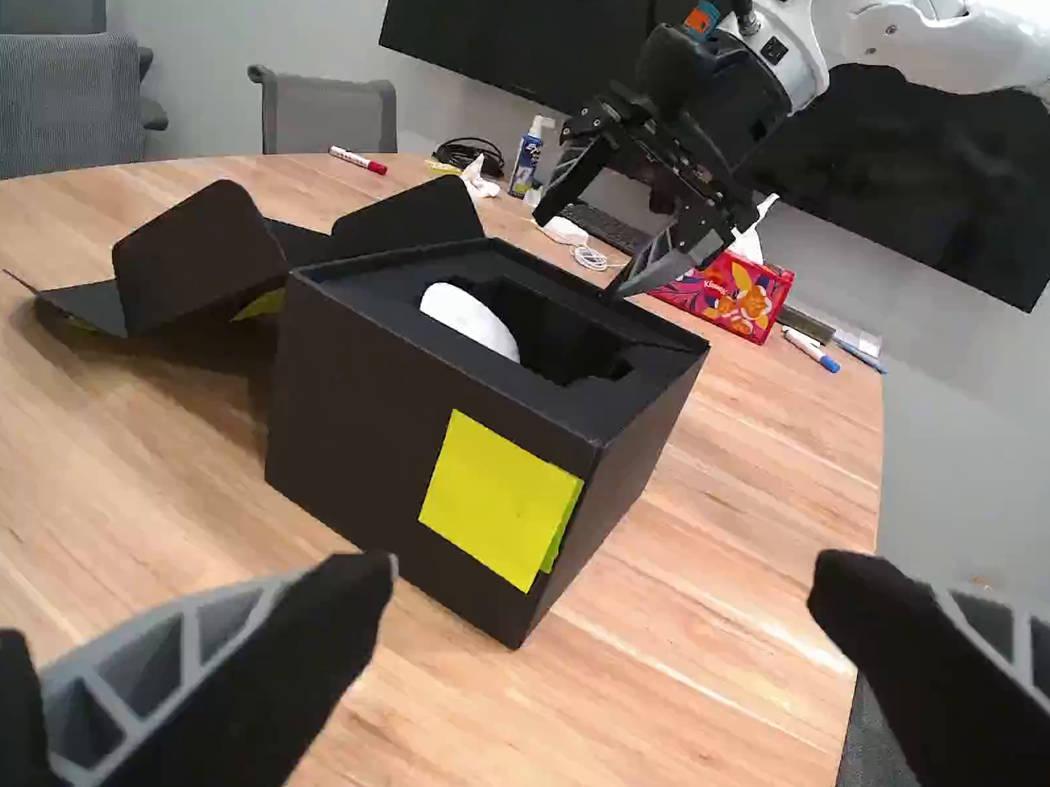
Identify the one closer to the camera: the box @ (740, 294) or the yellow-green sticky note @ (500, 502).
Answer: The yellow-green sticky note.
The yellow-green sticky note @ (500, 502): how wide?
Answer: ~82 mm.
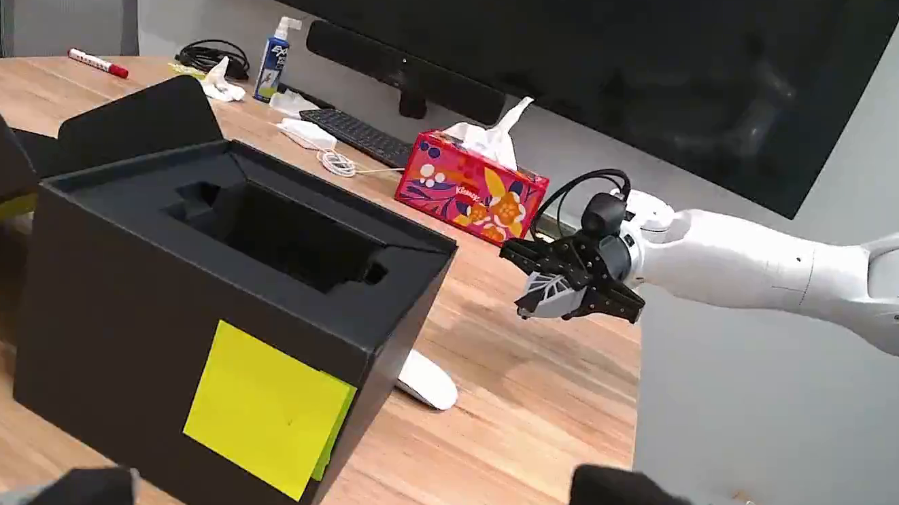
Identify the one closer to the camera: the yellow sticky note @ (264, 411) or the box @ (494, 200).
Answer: The yellow sticky note.
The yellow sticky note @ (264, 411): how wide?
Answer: ~80 mm.
